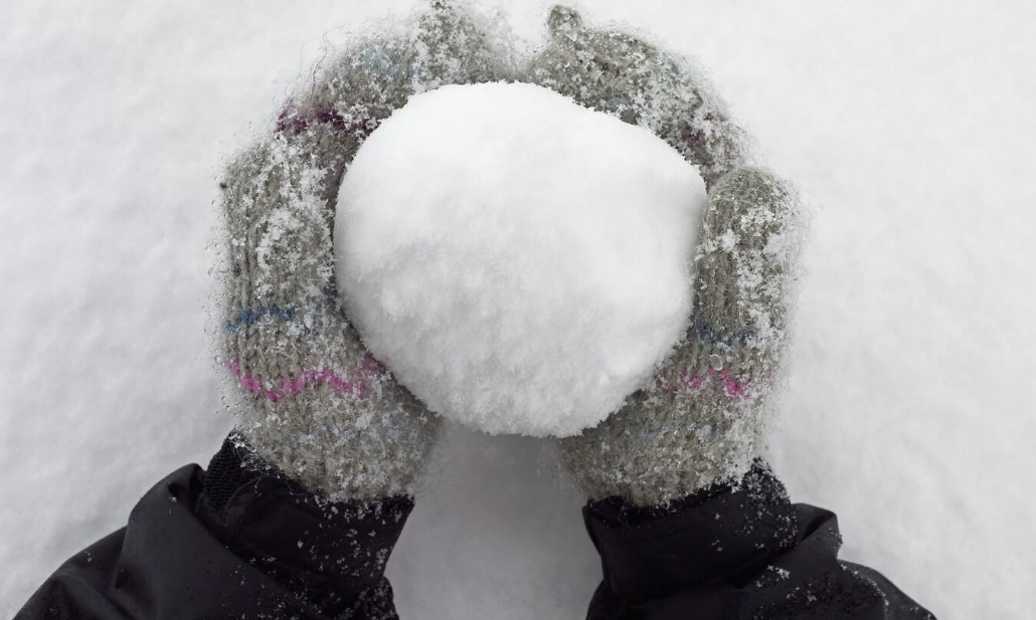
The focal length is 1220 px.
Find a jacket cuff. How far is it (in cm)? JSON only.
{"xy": [691, 536], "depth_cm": 55.5}
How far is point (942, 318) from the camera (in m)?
0.68
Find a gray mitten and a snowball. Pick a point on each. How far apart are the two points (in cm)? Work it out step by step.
Gray mitten: at (724, 284), depth ~ 51.6 cm
Snowball: at (518, 253), depth ~ 49.2 cm
Gap across the image ~ 8.8 cm
Depth gap = 51.6 - 49.2 = 2.4 cm
Straight-line distance = sqrt(gap across the image**2 + depth gap**2) = sqrt(8.8**2 + 2.4**2) = 9.1 cm
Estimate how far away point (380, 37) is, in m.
0.54
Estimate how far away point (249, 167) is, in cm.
50.6
